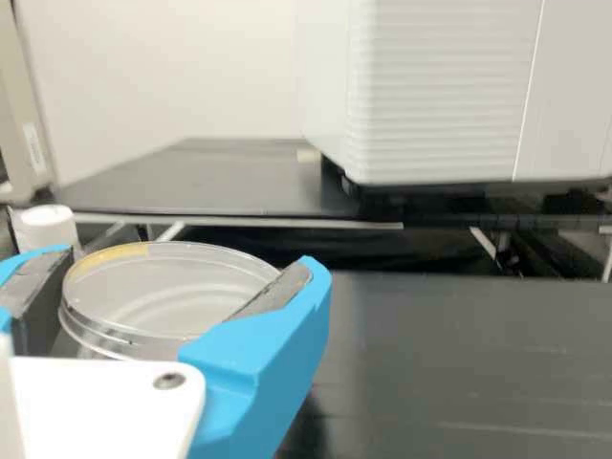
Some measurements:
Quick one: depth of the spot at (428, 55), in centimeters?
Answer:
That's 29.8 centimeters.
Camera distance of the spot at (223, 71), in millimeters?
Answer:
The depth is 922 millimeters.
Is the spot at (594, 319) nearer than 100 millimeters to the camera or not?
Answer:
No.
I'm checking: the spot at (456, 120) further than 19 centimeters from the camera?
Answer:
Yes.
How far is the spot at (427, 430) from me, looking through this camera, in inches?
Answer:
It's about 6.1 inches away.
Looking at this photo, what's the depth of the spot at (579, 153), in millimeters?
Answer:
I'd estimate 332 millimeters.
